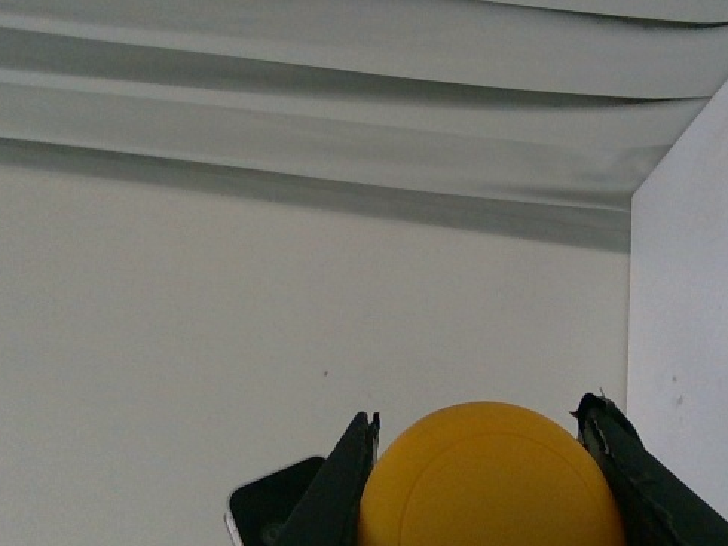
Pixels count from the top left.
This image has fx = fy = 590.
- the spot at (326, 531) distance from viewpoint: 0.073 meters
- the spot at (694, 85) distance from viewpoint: 0.614 meters
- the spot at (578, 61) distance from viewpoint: 0.588 meters
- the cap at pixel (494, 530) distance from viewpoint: 0.072 meters
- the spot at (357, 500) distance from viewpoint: 0.079 meters
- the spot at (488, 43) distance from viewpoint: 0.571 meters
